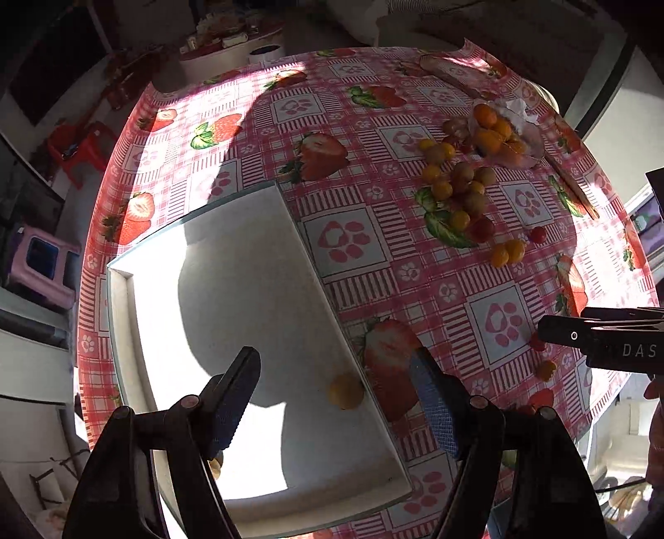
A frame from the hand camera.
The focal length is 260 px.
Could you estimate how far pixel (479, 341) is from the camera? (in millimeters) Answer in JSON.
Answer: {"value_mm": 203}
I'd like the distance from the camera to the white tray at (124, 290). (in millimeters) Answer in JSON.
Answer: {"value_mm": 209}
What's the camera's distance to pixel (543, 181)? (in millimeters) Answer in JSON.
Answer: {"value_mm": 269}
Can you tell how far pixel (370, 491) is from the camera? (in millimeters) Answer in JSON.
Answer: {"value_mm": 159}
